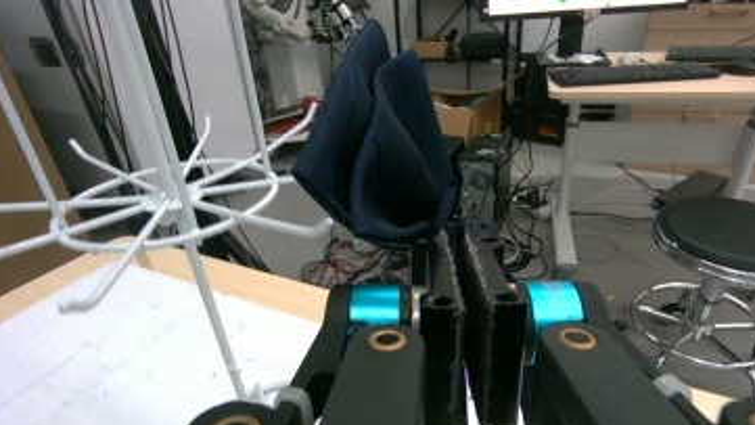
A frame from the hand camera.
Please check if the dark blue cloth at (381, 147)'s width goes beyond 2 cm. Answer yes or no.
Yes
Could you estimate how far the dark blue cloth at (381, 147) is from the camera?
Roughly 11.3 cm
